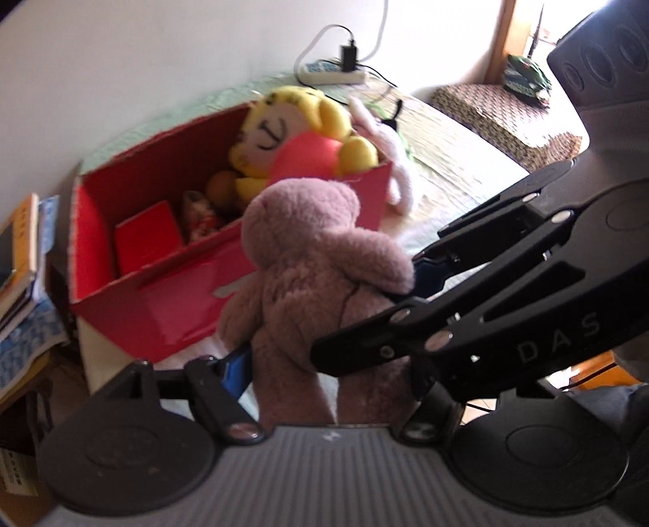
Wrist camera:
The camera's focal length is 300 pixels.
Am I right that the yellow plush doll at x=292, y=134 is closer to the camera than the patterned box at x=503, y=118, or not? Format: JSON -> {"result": true}
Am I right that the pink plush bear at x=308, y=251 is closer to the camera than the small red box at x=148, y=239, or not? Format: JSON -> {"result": true}
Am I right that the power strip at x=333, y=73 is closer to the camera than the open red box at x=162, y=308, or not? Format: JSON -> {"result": false}
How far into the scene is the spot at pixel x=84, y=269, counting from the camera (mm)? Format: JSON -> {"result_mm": 195}
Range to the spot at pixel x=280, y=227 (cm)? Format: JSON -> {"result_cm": 13.0}
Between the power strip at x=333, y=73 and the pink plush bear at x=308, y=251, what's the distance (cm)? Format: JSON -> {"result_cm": 69.1}
